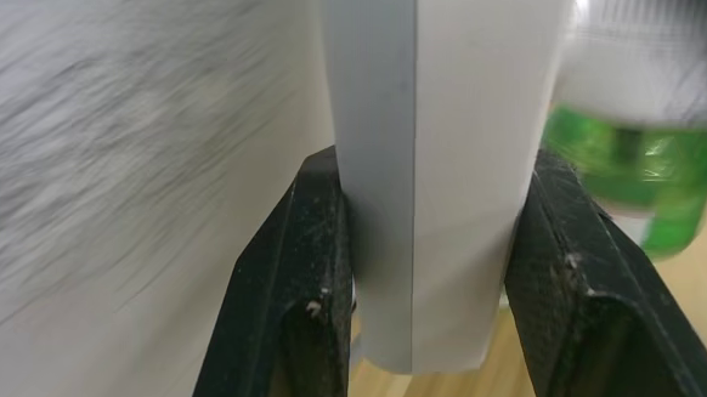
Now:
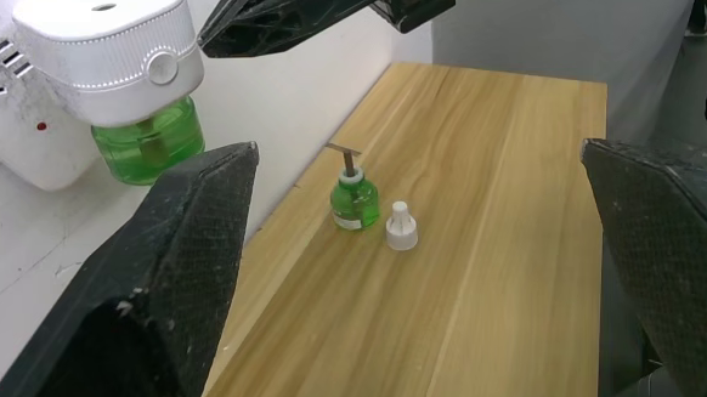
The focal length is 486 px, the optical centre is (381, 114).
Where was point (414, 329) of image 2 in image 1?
out of view
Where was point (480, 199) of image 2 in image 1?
hidden
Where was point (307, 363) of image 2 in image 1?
out of view
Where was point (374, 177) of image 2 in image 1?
hidden
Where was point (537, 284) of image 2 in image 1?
out of view
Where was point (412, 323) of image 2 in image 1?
out of view
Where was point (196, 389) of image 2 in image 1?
on the gripper
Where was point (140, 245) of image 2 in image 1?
on the gripper
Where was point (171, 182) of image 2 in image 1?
on the gripper
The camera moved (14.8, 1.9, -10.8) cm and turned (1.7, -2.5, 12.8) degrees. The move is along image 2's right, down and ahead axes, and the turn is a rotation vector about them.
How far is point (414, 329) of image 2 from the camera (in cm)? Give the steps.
Same point in image 1: out of view, so can't triangulate
Depth ≈ 34.0 cm
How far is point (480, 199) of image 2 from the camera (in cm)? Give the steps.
Same point in image 1: hidden, so can't triangulate
Depth ≈ 44.7 cm
